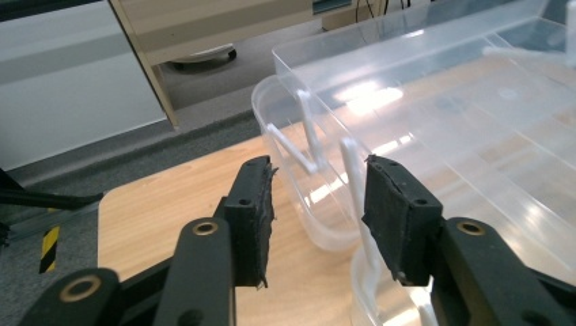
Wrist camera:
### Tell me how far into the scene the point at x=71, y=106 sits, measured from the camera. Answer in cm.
Roughly 117.7 centimetres

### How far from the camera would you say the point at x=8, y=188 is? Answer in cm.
Roughly 105.0 centimetres

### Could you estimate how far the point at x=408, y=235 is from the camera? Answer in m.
Roughly 0.075 metres

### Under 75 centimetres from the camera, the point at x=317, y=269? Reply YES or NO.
YES

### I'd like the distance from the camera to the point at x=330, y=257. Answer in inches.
Roughly 12.8 inches

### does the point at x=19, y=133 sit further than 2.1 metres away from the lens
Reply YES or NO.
NO

